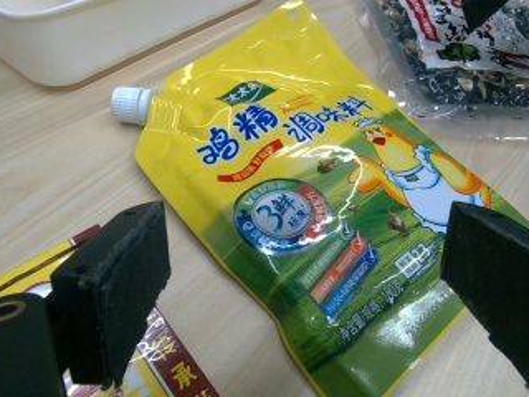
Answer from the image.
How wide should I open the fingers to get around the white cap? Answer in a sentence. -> Width-wise, the white cap comes in at 2.1 centimeters.
